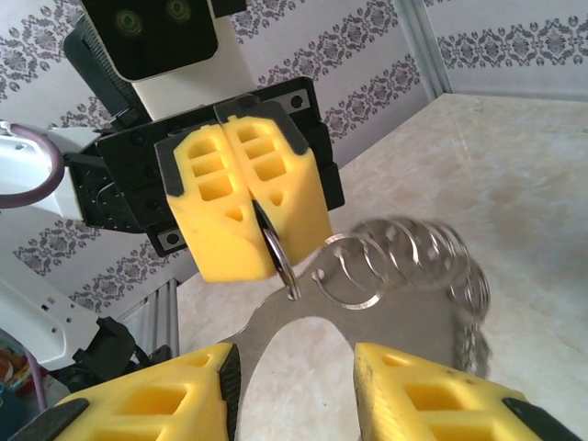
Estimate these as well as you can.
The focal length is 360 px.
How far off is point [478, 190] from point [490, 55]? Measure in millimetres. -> 326 millimetres.
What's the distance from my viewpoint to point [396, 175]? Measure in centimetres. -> 62.7 centimetres.
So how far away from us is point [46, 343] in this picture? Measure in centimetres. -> 39.5 centimetres.
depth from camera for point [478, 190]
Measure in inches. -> 19.2 inches.
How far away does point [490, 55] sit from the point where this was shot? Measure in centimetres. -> 65.1 centimetres.
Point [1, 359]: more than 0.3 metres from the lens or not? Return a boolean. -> True
